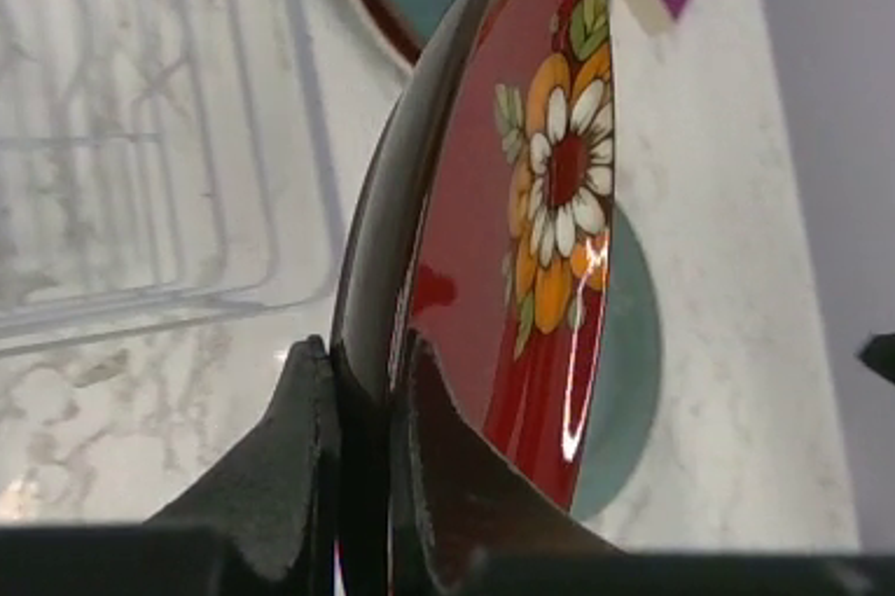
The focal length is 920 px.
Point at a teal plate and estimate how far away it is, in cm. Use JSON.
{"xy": [629, 368], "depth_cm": 57.3}
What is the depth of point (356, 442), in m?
0.098
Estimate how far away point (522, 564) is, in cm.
3.4
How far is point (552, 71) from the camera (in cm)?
19.3
